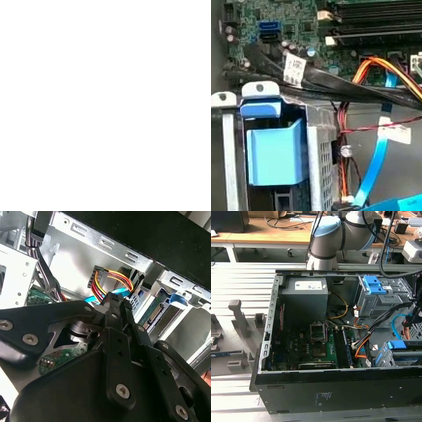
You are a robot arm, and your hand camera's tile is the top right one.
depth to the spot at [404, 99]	26 centimeters
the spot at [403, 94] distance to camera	26 centimeters
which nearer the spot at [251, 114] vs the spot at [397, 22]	The spot at [251, 114]
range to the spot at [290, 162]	18 centimeters
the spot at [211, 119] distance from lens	30 centimeters
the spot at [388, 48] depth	31 centimeters
